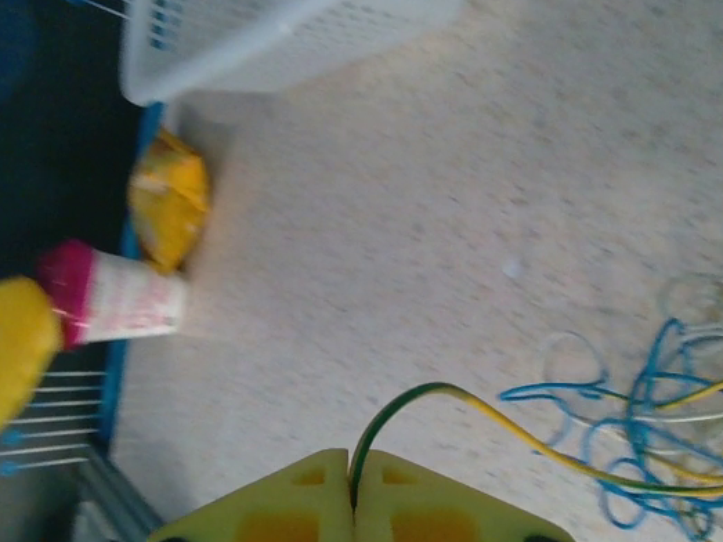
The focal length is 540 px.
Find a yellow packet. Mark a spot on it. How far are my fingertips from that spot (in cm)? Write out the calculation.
Where the fingertips would meet: pixel (355, 479), depth ≈ 9.3 cm
Yellow packet: pixel (169, 192), depth ≈ 46.7 cm
Ahead = object depth - fingertip depth = 46.7 - 9.3 = 37.4 cm
Right of the fingertips ≈ -15.5 cm
Down from the fingertips ≈ -10.8 cm
Straight-line distance = sqrt(ahead^2 + right^2 + down^2) = sqrt(37.4^2 + (-15.5)^2 + (-10.8)^2) = 41.9 cm
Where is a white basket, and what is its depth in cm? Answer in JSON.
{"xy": [227, 15], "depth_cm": 42.7}
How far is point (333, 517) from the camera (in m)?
0.068
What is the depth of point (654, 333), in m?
0.214
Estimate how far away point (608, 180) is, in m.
0.233
